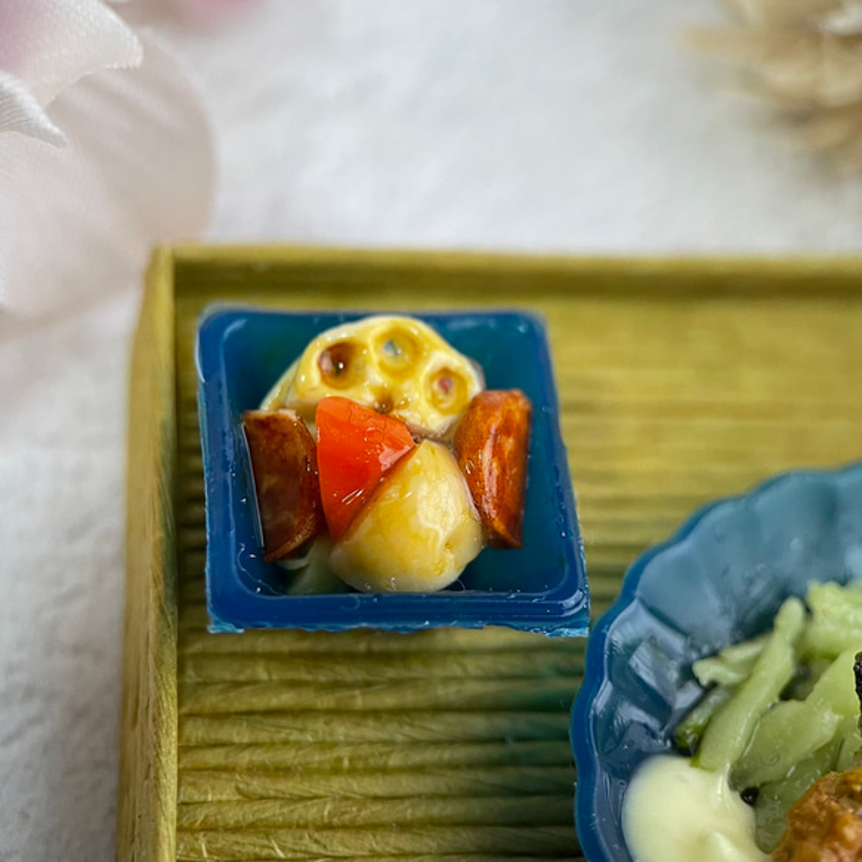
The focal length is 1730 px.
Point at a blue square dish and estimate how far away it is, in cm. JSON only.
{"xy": [481, 586], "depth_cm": 5.4}
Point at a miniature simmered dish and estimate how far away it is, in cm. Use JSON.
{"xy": [383, 469], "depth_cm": 5.2}
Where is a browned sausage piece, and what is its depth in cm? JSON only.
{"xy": [497, 462], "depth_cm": 5.4}
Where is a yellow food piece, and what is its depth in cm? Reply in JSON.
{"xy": [385, 374], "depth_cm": 5.5}
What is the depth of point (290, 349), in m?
0.058
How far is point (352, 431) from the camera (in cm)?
5.2
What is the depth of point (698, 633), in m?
0.055
